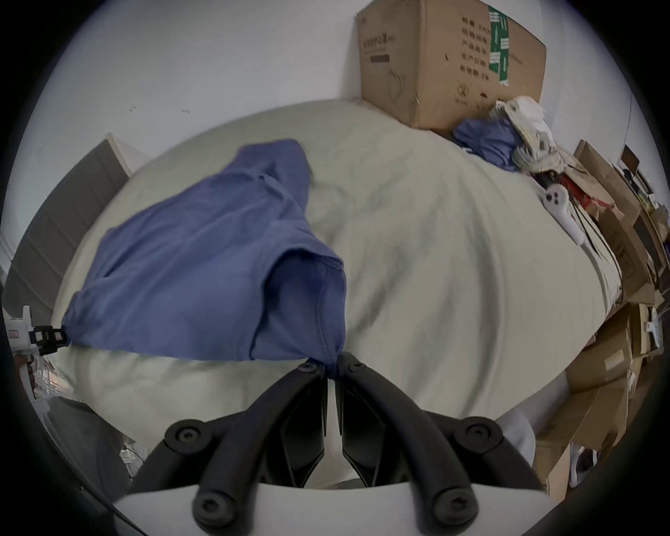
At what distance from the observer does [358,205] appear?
9.55 inches

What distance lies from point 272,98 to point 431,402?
47.36 inches

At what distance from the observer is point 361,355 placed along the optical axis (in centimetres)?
14.6

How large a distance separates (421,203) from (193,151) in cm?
78.4

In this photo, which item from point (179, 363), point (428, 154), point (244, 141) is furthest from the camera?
point (244, 141)

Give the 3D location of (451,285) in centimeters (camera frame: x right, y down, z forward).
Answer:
(11.3, 1.7, 17.2)

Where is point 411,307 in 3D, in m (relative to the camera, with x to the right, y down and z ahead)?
(0.067, 0.035, 0.164)

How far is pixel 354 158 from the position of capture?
12.41 inches

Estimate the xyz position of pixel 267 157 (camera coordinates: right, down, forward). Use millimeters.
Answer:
(-124, -204, 313)

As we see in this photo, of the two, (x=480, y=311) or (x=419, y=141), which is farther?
(x=419, y=141)

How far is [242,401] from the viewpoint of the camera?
0.129 m

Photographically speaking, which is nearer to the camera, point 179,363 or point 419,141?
point 179,363

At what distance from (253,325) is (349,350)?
8.3 cm

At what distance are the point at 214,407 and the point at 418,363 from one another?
17.8cm

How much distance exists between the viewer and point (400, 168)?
29.0 cm

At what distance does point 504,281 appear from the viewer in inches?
6.54

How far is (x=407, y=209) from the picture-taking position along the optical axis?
9.17 inches

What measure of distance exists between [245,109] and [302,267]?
1089 mm

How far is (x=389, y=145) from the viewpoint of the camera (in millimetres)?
348

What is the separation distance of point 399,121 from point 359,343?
637 millimetres

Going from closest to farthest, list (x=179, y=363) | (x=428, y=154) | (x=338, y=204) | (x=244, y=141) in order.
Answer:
(x=179, y=363) → (x=338, y=204) → (x=428, y=154) → (x=244, y=141)

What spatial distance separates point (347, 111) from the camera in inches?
21.49

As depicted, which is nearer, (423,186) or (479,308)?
(479,308)
